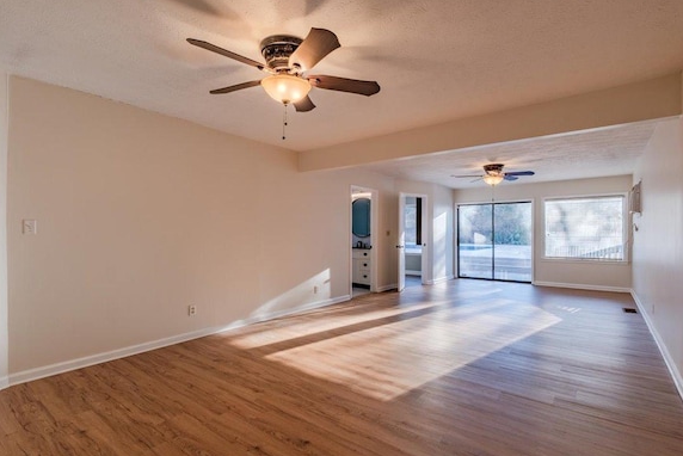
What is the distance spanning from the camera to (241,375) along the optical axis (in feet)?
10.0

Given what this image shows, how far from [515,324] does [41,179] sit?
5.44 m

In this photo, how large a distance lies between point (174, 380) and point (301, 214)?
3.12 m

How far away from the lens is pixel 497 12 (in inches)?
81.1

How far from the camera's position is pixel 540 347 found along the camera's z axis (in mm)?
3724

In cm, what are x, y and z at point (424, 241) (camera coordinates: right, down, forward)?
(197, 34, 838)

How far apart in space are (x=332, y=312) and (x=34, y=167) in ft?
12.9

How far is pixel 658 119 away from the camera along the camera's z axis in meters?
2.92

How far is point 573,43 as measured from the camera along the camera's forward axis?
2379 mm

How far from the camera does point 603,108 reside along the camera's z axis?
3115 millimetres

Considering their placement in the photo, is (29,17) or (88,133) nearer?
(29,17)

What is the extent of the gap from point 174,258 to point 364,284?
15.1 ft

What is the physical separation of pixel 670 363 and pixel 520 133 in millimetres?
2483

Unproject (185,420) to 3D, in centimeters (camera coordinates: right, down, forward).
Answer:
(-104, 129, 231)

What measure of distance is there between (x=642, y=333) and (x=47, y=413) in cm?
597

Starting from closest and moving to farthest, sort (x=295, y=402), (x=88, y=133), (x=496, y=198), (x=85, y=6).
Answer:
1. (x=85, y=6)
2. (x=295, y=402)
3. (x=88, y=133)
4. (x=496, y=198)

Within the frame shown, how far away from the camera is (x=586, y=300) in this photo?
6.35m

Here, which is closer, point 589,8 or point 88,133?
point 589,8

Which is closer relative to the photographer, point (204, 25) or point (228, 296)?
point (204, 25)

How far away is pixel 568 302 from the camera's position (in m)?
6.14

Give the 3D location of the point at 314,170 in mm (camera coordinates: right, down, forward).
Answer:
(-404, -860, 5332)

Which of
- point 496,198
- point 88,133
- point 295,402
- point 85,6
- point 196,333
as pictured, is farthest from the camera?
point 496,198

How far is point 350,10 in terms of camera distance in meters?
2.05
